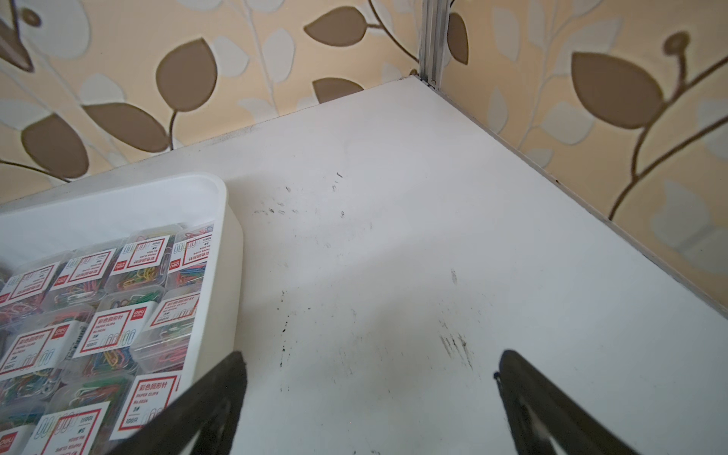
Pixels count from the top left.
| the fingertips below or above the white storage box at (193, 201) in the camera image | below |
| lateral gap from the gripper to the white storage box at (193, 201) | left: 20.1 cm |
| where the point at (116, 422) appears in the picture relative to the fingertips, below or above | below |
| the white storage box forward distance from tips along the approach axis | 20.2 cm |
